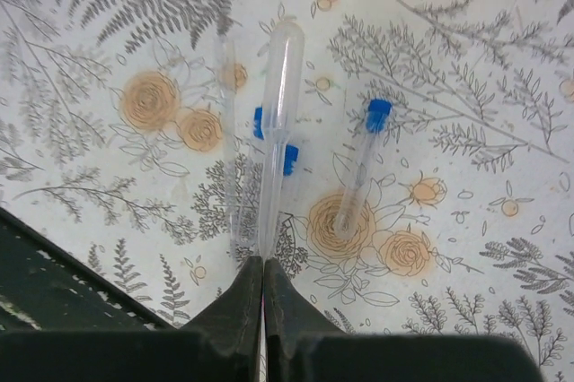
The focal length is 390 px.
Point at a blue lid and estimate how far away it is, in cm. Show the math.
Location: (380, 107)
Edges: (373, 132), (381, 100)
Span in the image = √((381 − 373)² + (132 − 100)²) = 33 px
True span ≈ 1.9 cm
Depth = focal length × true span ÷ span in the image = 390 × 1.9 ÷ 33 = 22.5 cm
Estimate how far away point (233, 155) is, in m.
0.246
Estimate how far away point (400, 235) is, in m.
0.231
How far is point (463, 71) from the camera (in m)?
0.231
